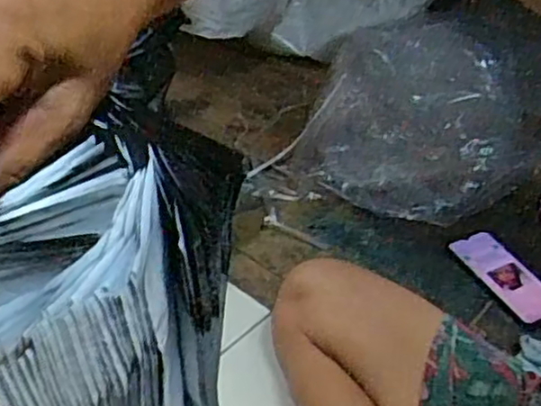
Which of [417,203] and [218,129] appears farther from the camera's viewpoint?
[218,129]

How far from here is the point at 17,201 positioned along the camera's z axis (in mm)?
231

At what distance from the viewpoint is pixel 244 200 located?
99.0 cm

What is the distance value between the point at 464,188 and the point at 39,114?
819 millimetres

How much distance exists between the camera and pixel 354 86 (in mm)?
1042

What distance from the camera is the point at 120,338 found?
0.715ft

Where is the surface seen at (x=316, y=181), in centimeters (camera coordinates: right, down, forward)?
(6.7, -3.2, 99.2)

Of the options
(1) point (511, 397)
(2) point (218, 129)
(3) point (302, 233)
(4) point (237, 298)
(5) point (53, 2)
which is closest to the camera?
(5) point (53, 2)

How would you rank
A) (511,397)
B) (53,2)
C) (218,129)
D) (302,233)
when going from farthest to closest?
(218,129)
(302,233)
(511,397)
(53,2)

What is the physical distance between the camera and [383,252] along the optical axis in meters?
0.926

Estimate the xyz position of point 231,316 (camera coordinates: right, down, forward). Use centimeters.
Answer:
(-4.6, 13.5, 80.7)

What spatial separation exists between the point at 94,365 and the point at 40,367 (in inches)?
0.73

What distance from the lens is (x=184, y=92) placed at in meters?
1.186

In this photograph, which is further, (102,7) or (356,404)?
(356,404)

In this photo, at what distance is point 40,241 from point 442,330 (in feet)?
1.666

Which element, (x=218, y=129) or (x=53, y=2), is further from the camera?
(x=218, y=129)

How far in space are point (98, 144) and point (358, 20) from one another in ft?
3.403

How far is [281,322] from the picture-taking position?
71.0 cm

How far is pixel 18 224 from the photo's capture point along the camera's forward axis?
0.218 meters

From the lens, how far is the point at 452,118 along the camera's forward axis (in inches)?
38.98

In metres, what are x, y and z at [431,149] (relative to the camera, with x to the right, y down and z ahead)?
(0.229, -0.076, 0.967)

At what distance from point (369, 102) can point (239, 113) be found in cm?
24.1

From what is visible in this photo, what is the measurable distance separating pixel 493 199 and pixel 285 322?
0.429 metres
